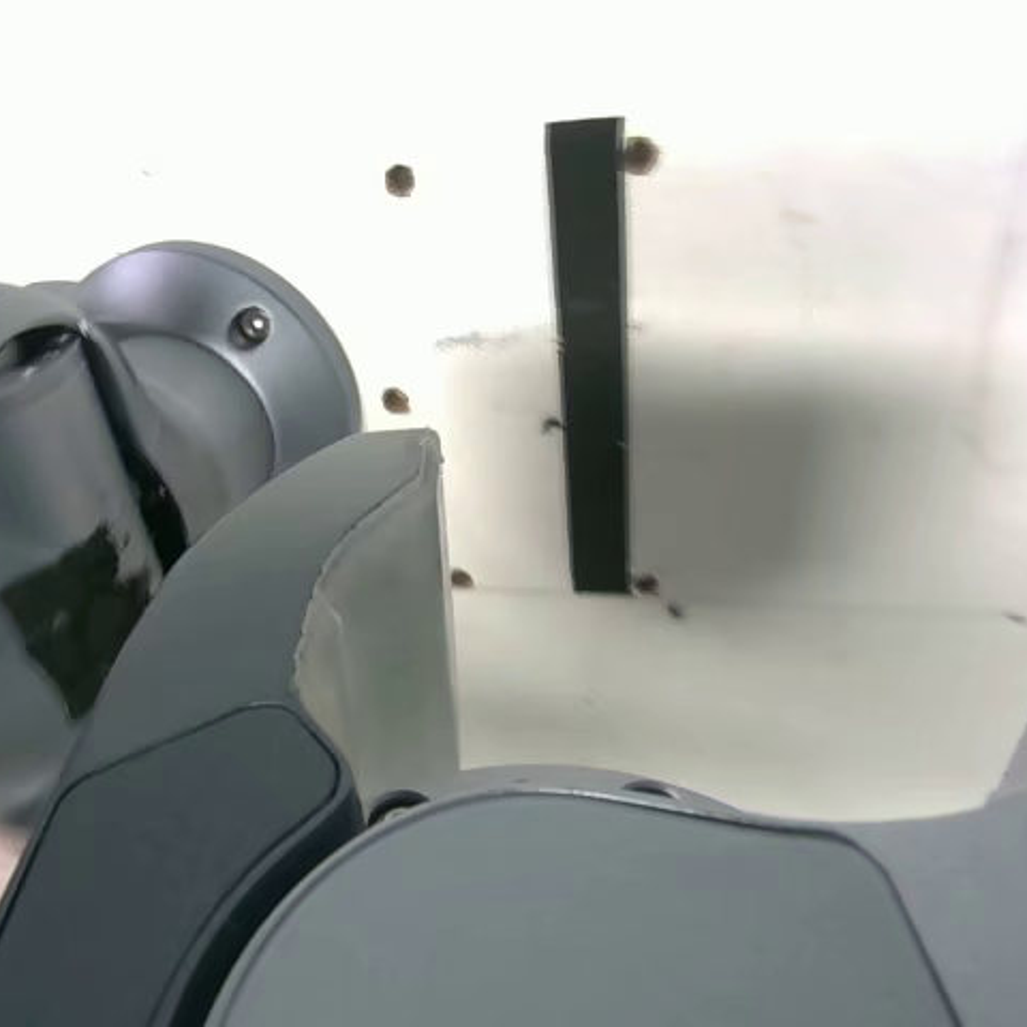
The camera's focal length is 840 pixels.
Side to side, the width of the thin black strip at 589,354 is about 2 centimeters.
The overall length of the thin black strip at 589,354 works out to 15 centimeters.
